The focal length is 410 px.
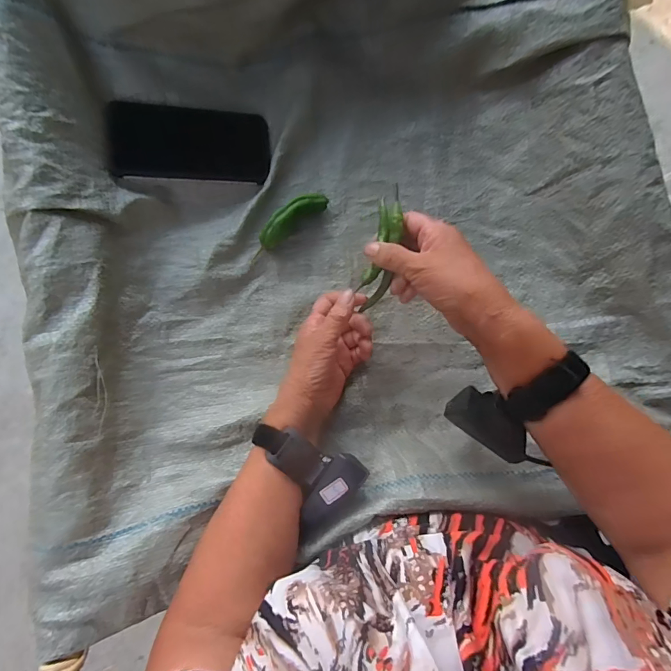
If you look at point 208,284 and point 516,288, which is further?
point 516,288

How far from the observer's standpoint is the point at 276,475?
34.8cm

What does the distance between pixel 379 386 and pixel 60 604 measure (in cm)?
34.6

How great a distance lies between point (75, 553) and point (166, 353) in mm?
201

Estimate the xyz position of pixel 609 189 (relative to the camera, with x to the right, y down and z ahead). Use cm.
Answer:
(26.1, -14.0, 43.6)

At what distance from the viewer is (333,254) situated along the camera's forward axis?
47.0 cm

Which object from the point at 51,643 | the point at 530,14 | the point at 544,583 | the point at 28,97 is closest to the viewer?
the point at 544,583

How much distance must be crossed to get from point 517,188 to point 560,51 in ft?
0.413

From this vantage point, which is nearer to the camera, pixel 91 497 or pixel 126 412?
pixel 91 497

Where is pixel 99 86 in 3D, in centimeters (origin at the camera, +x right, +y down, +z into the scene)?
(-25.0, -26.1, 41.1)

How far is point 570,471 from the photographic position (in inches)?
13.46

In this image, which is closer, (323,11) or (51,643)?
(51,643)

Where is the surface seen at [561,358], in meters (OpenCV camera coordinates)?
(0.161, 0.018, 0.320)

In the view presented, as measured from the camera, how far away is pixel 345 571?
0.302 m

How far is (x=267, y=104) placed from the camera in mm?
476

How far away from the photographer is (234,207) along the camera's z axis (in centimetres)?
46.9

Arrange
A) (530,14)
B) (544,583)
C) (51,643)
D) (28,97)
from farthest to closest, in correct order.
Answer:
(530,14), (28,97), (51,643), (544,583)

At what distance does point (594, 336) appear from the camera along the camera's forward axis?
18.11 inches

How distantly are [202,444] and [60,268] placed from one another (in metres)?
0.213

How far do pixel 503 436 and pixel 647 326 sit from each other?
20.2cm

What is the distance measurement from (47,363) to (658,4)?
1704 millimetres

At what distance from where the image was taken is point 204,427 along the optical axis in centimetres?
40.2

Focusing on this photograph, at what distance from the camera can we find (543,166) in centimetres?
47.1
